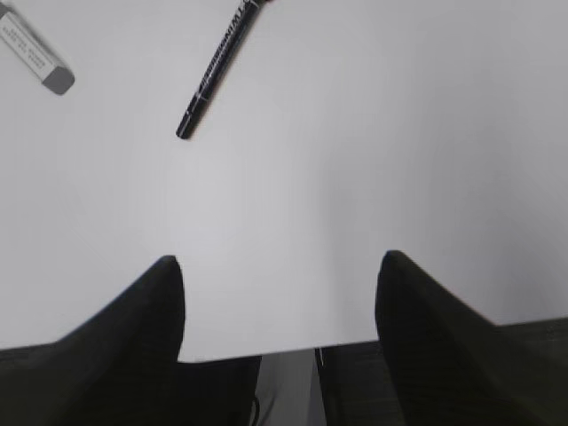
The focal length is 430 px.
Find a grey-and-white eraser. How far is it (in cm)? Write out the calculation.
Position in the image: (56, 75)
Opposite edges: (20, 59), (41, 40)
Size in the image = √((41 - 20)² + (59 - 40)²) = 28 px
Real size ≈ 1.7 cm
Distance from the camera = focal length × real size / size in the image = 430 × 1.7 / 28 = 26.1 cm
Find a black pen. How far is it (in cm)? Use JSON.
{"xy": [204, 93], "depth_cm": 26.1}
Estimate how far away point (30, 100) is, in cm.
27.5
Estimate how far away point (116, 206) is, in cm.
27.7
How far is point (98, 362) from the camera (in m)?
0.07
